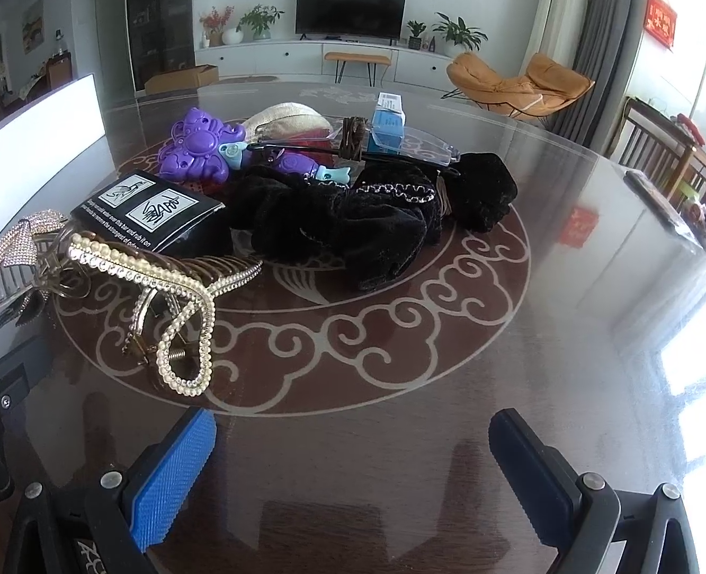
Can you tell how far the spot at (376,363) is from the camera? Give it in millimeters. Approx. 125 mm.
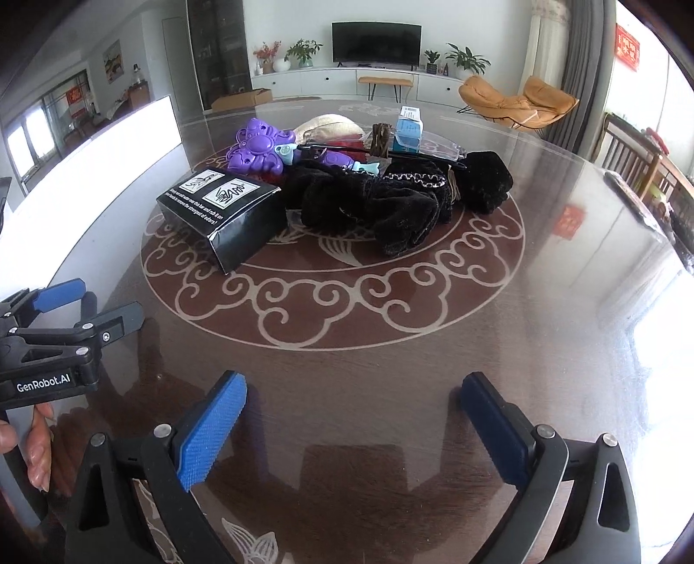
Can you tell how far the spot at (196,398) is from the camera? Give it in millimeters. Approx. 102 mm.
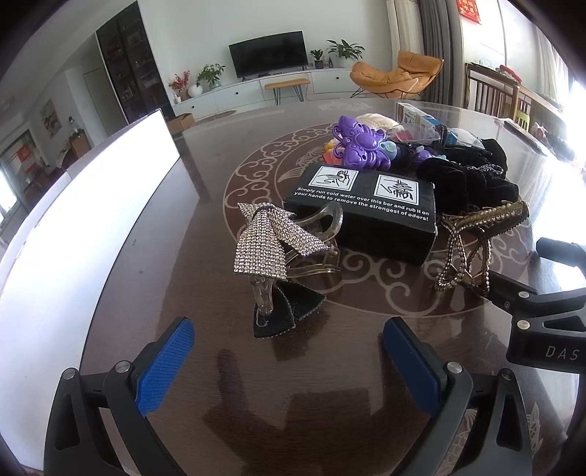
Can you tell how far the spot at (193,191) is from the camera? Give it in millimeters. Approx. 238 mm.
